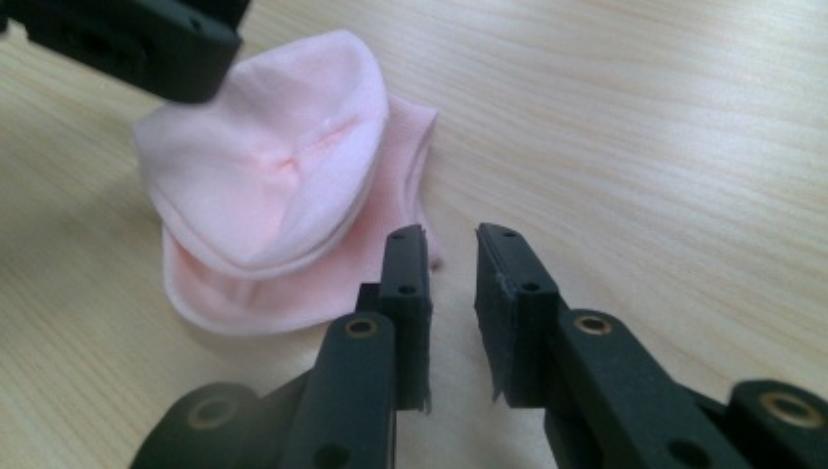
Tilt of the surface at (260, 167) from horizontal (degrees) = 18
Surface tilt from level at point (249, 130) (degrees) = 26
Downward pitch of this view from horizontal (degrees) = 57
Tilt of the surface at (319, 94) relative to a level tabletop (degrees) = 34
